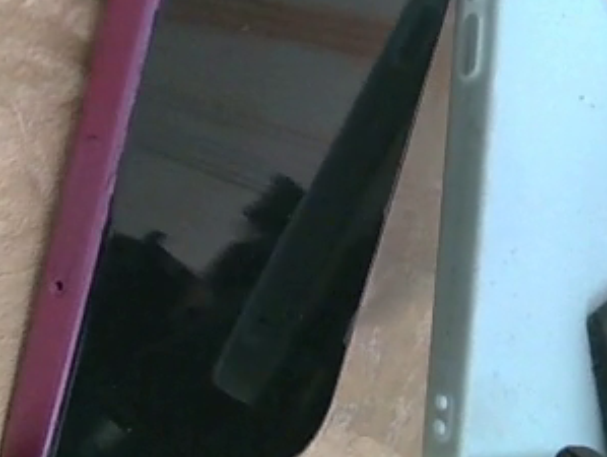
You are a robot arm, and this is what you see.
The phone seen at (252, 145) sits 4 inches from the camera.
The estimated depth of the spot at (226, 380) from the camera is 5 inches.
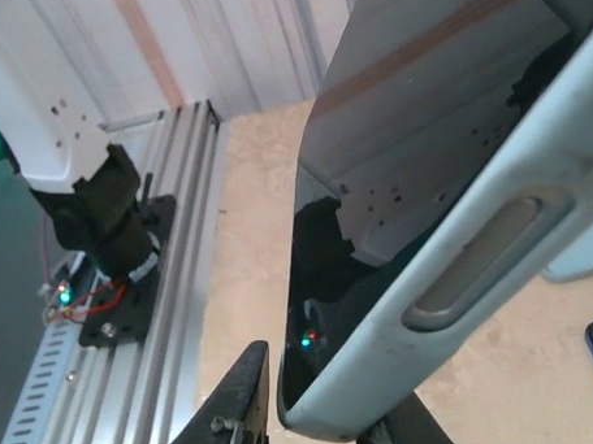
The spot at (528, 344) sits 15 inches from the camera.
The estimated depth of the spot at (12, 316) from the camera is 22 inches.
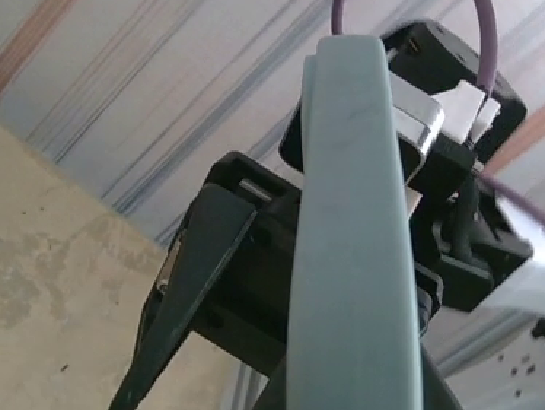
The spot at (309, 41) sits 27 inches from the camera.
The estimated depth of the spot at (273, 118) from the camera is 29 inches.
